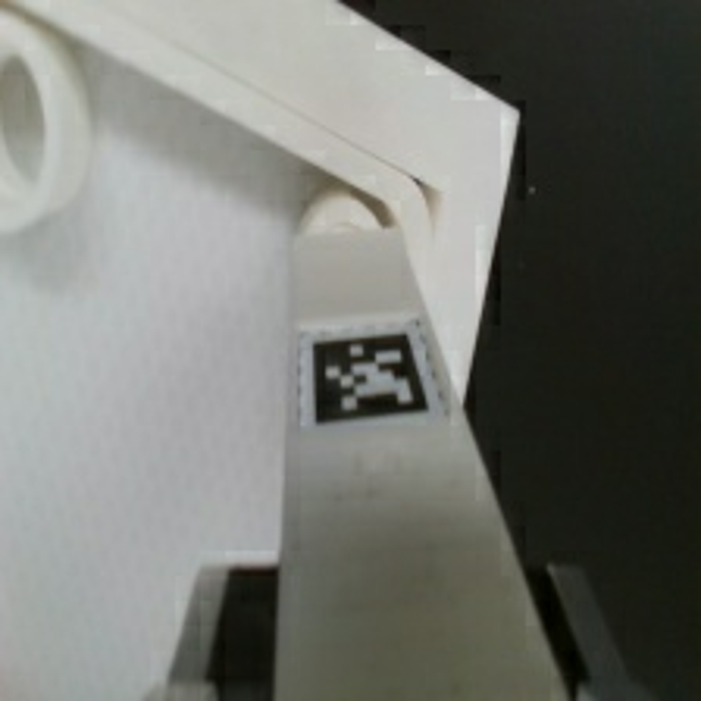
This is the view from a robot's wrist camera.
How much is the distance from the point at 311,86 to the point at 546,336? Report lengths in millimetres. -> 111
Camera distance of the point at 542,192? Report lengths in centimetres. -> 19.0
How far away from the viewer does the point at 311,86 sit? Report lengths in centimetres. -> 14.8
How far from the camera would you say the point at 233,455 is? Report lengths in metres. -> 0.189
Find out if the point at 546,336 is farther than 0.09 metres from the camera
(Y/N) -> Y
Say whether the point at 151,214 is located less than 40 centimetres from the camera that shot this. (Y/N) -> Y
